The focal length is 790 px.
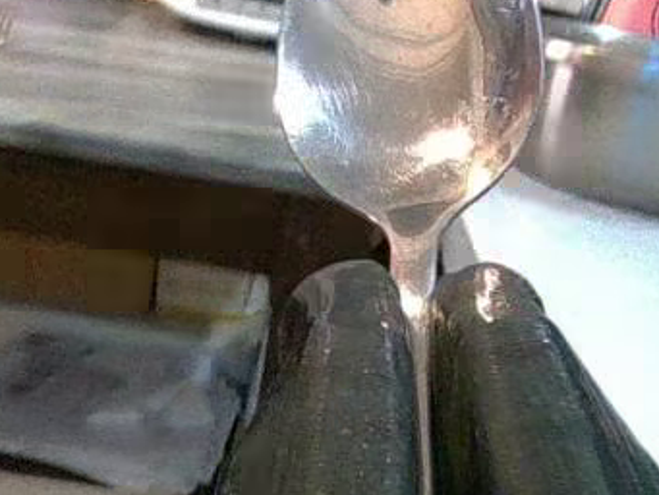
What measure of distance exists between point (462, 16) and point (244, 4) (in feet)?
2.569

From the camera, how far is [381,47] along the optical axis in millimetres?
121

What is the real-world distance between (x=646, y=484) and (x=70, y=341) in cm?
111.7

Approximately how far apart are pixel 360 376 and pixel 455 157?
0.176 ft

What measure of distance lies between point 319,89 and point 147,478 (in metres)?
0.873

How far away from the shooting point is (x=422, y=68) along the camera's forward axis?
0.388 feet

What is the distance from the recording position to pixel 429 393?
8.4cm

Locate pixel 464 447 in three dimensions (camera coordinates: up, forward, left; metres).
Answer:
(-0.017, 0.068, -0.012)

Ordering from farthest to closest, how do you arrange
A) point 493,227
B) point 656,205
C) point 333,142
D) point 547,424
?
point 656,205, point 493,227, point 333,142, point 547,424

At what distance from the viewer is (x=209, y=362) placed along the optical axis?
42.86 inches

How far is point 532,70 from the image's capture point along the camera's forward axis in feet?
0.379

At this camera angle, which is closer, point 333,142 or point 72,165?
point 333,142

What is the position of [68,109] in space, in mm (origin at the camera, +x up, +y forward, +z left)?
(94, 536, 178)

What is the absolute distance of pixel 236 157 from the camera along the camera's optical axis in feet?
1.677

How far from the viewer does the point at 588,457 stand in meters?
0.062

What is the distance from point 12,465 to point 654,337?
79.5 centimetres

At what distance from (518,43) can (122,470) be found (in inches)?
35.29

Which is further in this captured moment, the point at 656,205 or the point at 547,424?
the point at 656,205

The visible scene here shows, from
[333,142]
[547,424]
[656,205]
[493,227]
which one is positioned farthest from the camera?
[656,205]

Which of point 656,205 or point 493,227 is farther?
point 656,205

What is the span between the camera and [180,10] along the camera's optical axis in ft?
2.810

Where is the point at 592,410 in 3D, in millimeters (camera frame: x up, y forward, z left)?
(-14, 67, -23)

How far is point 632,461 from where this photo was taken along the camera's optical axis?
0.065 m
